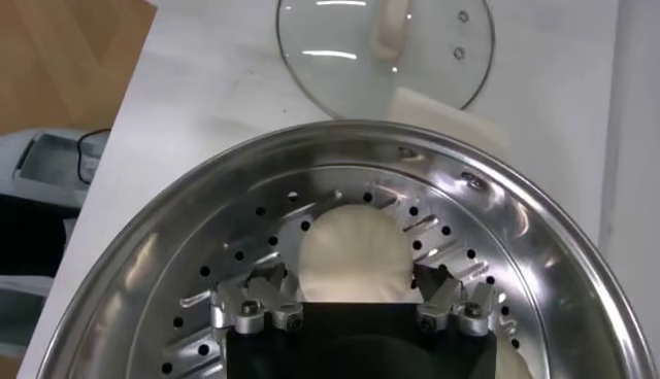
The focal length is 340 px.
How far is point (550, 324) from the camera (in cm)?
22.4
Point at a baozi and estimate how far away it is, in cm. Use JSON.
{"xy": [351, 252], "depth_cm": 23.2}
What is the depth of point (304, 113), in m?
0.410
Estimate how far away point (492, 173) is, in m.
0.188
